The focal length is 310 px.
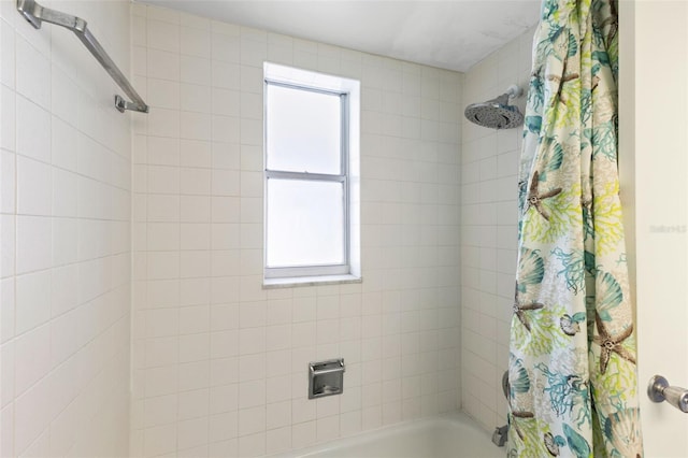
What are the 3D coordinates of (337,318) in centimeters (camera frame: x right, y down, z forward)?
(-4, 49, 169)

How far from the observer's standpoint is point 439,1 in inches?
52.9

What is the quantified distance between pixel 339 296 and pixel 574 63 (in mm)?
1353

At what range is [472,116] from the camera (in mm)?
1485

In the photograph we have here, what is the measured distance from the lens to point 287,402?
1.60m

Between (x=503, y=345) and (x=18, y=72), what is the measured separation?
6.67ft

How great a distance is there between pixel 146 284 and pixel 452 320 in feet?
5.47

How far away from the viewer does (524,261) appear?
0.95m

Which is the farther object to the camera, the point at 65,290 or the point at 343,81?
the point at 343,81

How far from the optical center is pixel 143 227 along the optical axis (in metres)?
1.39

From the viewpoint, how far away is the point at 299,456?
1569 millimetres

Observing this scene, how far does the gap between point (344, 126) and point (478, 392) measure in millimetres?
1766

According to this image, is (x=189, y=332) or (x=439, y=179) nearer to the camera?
(x=189, y=332)

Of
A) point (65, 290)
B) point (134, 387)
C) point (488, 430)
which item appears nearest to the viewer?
point (65, 290)

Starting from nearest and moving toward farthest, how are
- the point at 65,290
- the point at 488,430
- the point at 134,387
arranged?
the point at 65,290
the point at 134,387
the point at 488,430

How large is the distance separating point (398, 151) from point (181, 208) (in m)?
1.19

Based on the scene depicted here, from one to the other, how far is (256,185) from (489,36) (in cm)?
140

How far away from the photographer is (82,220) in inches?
36.8

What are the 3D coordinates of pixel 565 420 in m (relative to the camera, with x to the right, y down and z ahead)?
(0.58, 0.50, 0.82)

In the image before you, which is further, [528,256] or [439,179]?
[439,179]

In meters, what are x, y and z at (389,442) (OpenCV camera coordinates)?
(0.25, 1.18, 1.73)

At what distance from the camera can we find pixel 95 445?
103 centimetres

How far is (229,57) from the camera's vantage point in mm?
1510
